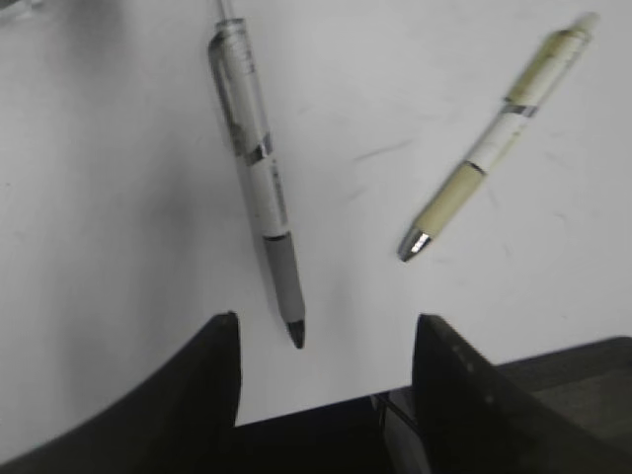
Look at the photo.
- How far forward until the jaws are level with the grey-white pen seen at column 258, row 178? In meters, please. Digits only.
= 0.091
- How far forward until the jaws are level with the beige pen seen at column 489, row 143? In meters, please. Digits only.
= 0.132
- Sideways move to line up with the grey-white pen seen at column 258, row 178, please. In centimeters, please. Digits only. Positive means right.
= -2.7
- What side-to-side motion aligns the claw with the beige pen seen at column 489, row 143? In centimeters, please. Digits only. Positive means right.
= 7.9
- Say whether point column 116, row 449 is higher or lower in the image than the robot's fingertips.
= lower
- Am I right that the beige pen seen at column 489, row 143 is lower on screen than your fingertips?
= no
